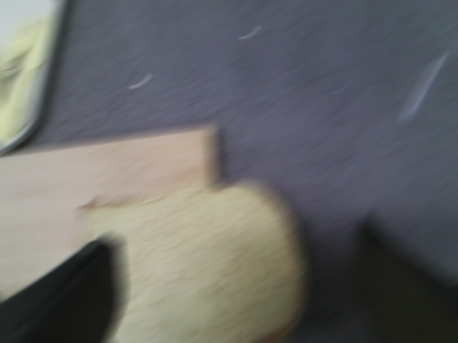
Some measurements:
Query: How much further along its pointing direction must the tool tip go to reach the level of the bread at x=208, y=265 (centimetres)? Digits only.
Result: 9.8
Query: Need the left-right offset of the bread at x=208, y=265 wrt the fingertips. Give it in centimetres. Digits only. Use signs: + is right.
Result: -1.6
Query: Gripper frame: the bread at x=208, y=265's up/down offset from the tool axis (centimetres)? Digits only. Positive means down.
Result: 7.5
